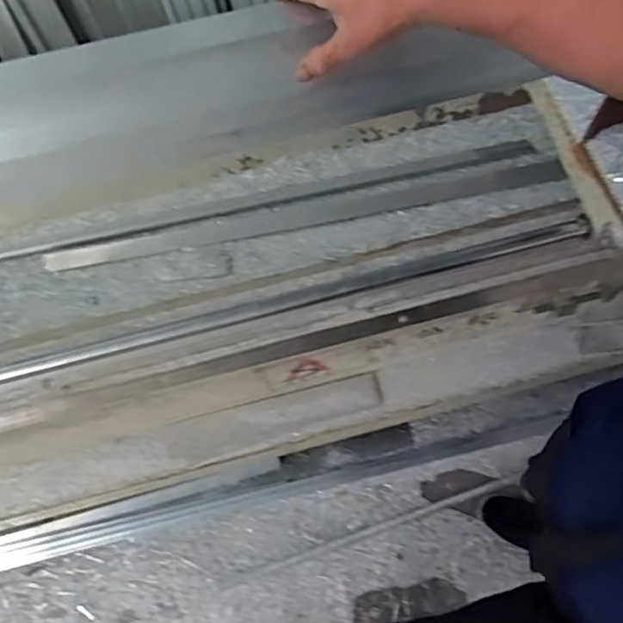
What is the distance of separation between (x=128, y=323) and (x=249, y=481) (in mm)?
609

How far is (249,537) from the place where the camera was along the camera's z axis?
1363 millimetres

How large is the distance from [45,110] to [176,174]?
614 millimetres

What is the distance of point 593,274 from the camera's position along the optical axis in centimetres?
103.8

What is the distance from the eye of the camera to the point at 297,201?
1.154 metres

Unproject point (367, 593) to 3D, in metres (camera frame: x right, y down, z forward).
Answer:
(0.122, 0.619, 1.302)

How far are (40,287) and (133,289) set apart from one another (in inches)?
6.86

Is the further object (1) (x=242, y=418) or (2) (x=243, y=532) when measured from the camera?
(2) (x=243, y=532)

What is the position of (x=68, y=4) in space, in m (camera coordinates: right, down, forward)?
(-0.596, -0.752, 1.453)

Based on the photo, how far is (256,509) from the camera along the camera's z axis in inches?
54.56

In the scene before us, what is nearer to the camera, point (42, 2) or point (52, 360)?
point (52, 360)

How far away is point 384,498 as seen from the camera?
1.384 metres

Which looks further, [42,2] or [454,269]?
[42,2]

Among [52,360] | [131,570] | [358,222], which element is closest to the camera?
[52,360]

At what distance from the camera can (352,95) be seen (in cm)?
60.5

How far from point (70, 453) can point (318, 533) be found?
1.884ft

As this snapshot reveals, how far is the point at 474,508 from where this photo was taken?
4.465ft

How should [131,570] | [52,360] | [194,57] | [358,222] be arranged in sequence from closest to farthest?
[194,57]
[52,360]
[358,222]
[131,570]

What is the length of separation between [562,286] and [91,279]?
2.788ft

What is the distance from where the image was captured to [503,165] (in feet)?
3.844

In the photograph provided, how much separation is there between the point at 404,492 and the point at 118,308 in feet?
2.551

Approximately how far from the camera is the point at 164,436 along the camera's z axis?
1185 mm

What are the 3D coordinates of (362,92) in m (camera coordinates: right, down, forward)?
(0.052, -0.224, 0.606)
